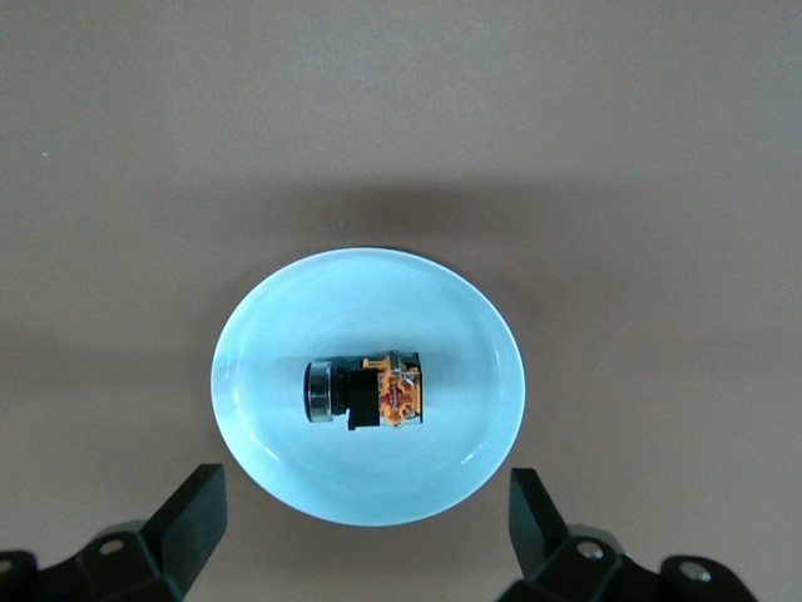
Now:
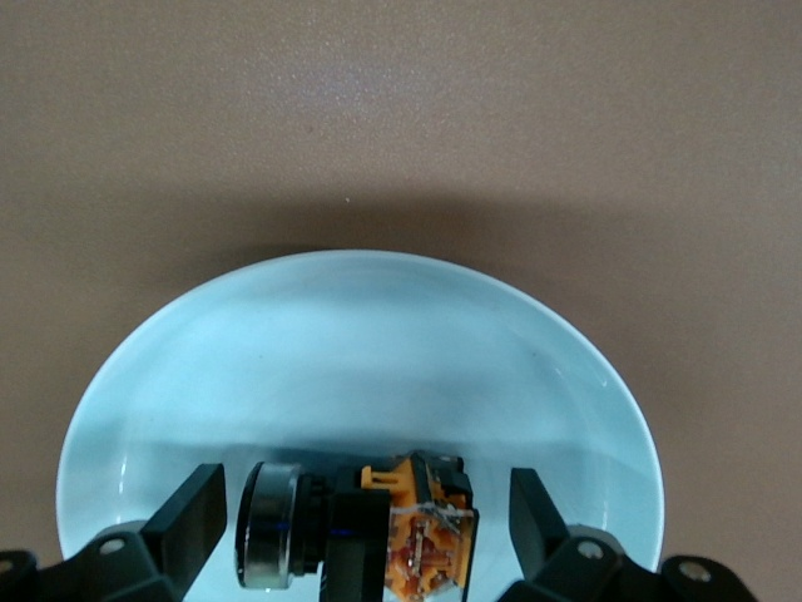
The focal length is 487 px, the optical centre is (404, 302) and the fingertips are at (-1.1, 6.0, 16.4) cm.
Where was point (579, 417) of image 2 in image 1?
[477, 323]
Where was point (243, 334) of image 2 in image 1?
[295, 295]
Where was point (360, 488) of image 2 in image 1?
[362, 368]
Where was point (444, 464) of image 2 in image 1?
[407, 355]
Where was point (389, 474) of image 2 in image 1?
[377, 361]
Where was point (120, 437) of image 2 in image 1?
[237, 358]
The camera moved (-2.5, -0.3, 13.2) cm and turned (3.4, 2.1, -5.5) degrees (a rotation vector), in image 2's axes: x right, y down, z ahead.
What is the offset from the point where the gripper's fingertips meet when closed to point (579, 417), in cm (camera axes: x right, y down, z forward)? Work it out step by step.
Same point in image 1: (477, 323)
Lens distortion: small
With the camera's turn undone = (477, 323) rotated by (-3.4, -2.1, 5.5) degrees = (455, 358)
Disparity in x = 455 − 579 = -124 px
Pixels from centre = 455 − 404 = 51 px
Depth = (focal length × move right − pixels from centre × move ahead) / disparity = (487 × (-2.5) − 51 × 13.2) / (-124) = (-1217.5 − 673.2) / (-124) = -1890.7 / (-124) = 15.2 cm
Right of the camera = (x − centre x) × depth / focal length = (579 − 404) × 15.2 / 487 = 5.5 cm
Down from the camera = (y − centre y) × depth / focal length = (417 − 302) × 15.2 / 487 = 3.6 cm
Offset = (right, down, depth) − fingertips = (5.5, 3.6, 15.2) − (-1.1, 6.0, 16.4) = (6.6, -2.4, -1.2) cm
Is that point where the fingertips would close? no
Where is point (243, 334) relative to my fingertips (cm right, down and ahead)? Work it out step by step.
Same point in image 1: (295, 295)
Lens distortion: small
With the camera's turn undone = (295, 295) rotated by (-3.4, -2.1, 5.5) degrees = (276, 313)
Disparity in x = 276 − 243 = 33 px
Pixels from centre = 276 − 404 = -128 px
Depth = (focal length × move right − pixels from centre × move ahead) / disparity = (487 × (-2.5) − (-128) × 13.2) / 33 = (-1217.5 − (-1689.6)) / 33 = 472.1 / 33 = 14.3 cm
Right of the camera = (x − centre x) × depth / focal length = (243 − 404) × 14.3 / 487 = -4.7 cm
Down from the camera = (y − centre y) × depth / focal length = (334 − 302) × 14.3 / 487 = 0.9 cm
Offset = (right, down, depth) − fingertips = (-4.7, 0.9, 14.3) − (-1.1, 6.0, 16.4) = (-3.6, -5.1, -2.1) cm
Is that point where the fingertips would close? no
